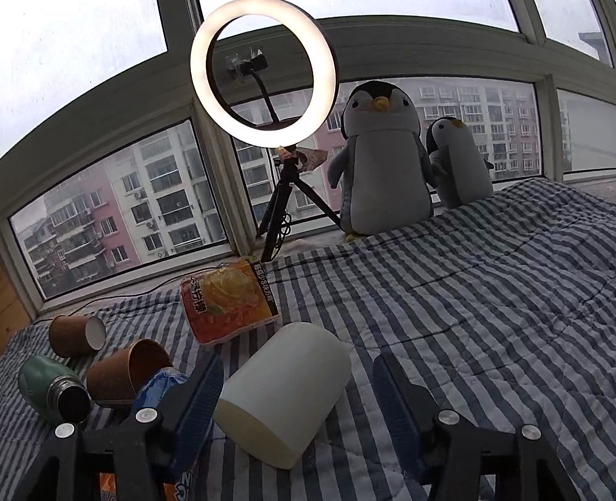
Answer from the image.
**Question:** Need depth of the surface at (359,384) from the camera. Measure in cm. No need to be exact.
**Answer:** Approx. 23 cm

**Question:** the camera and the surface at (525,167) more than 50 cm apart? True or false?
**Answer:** True

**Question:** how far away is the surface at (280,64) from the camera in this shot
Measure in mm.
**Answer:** Approx. 462 mm

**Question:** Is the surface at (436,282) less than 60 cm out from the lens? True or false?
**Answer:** True

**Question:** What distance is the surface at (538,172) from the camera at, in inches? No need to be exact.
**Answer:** Approx. 27 in

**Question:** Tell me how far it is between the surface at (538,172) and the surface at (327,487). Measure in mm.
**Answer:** Approx. 962 mm

